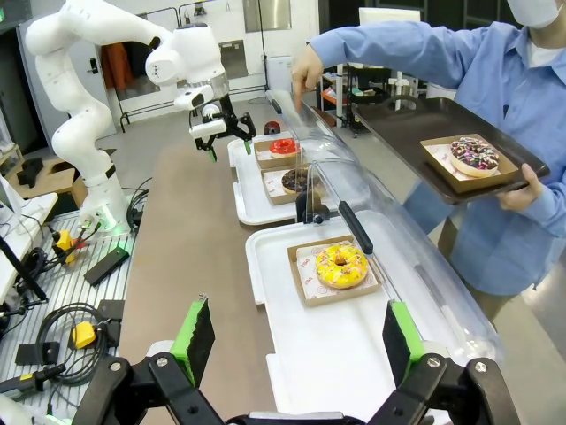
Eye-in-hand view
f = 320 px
Work out how far pixel (305, 15) is from pixel (518, 244).
A) 3.94 m
B) 8.41 m
C) 0.86 m
D) 1.84 m
A)
please estimate depth for pixel (307, 296)
A) 0.89 m
B) 0.54 m
B)
Pixel (307, 296) from pixel (377, 152), distance?
A) 2.52 m
B) 7.21 m
C) 4.26 m
A)
What is the true 3D distance from pixel (110, 329) to pixel (124, 53)?
A) 0.94 m
B) 0.47 m
C) 1.89 m
D) 3.76 m
D)
Need depth of pixel (72, 359) from the camera.
A) 0.07 m
B) 0.30 m
C) 0.59 m
D) 0.15 m
C)
between pixel (305, 15) and pixel (518, 244) which is further from camera
A) pixel (518, 244)
B) pixel (305, 15)
B)
Depth ordering question: pixel (377, 152) in front of pixel (110, 329) relative to the camera?
A) No
B) Yes
A)
